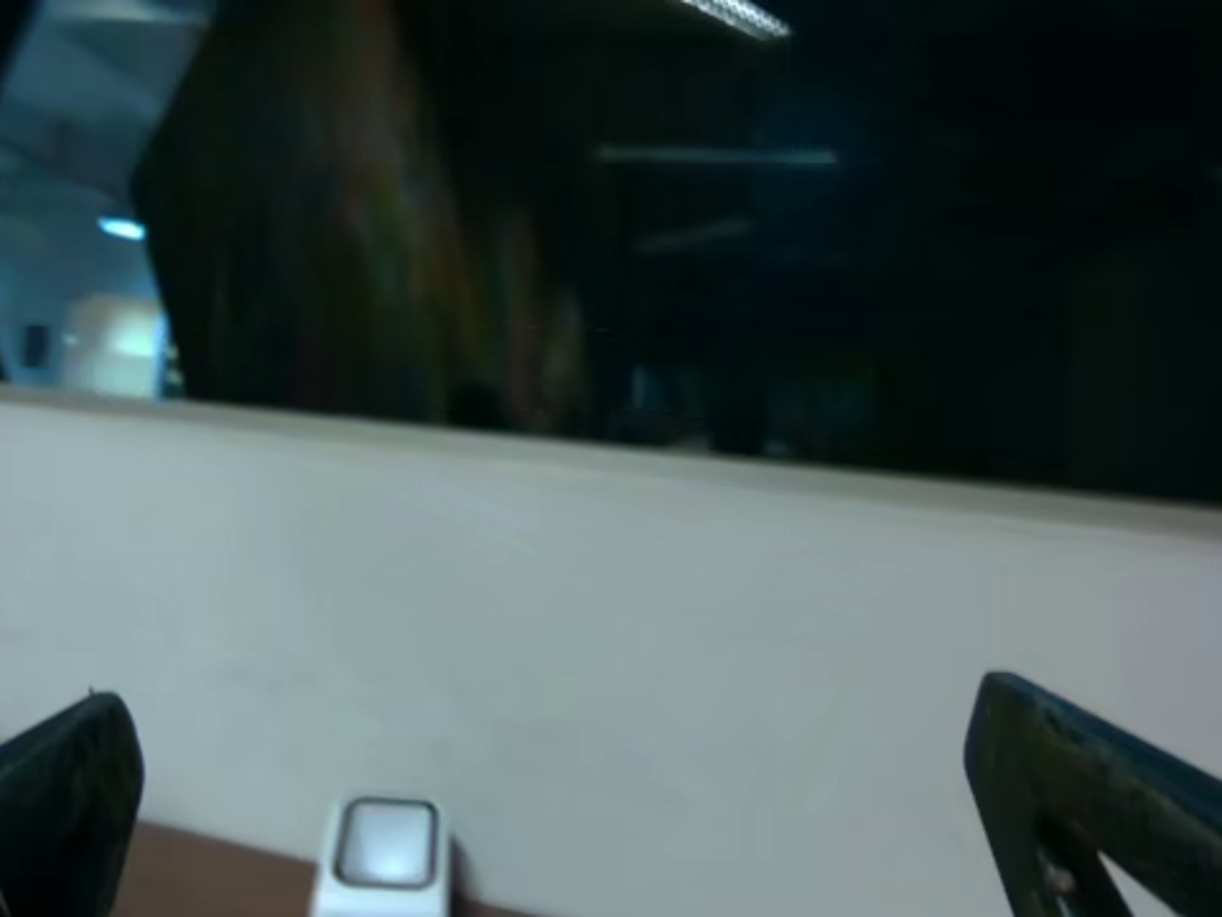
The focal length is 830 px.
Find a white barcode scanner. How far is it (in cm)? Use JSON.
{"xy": [385, 854], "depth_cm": 58.3}
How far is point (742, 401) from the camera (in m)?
0.64
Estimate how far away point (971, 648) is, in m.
0.58
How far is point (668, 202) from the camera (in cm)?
65.3
